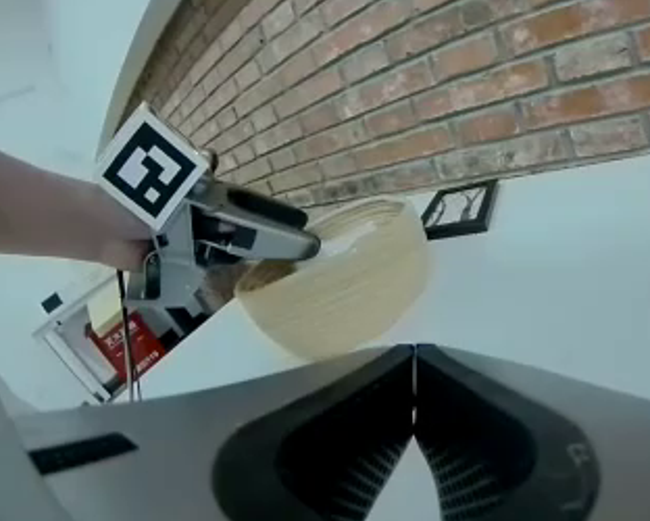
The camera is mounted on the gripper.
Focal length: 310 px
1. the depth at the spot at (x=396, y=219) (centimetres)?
approx. 29.7 centimetres
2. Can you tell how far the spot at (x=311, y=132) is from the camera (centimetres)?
approx. 70.1 centimetres
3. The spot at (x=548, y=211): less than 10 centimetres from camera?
no
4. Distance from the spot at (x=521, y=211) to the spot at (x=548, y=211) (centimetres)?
approx. 3.9 centimetres
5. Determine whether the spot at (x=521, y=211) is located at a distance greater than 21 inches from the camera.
no
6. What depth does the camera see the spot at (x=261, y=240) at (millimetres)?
approx. 280 millimetres
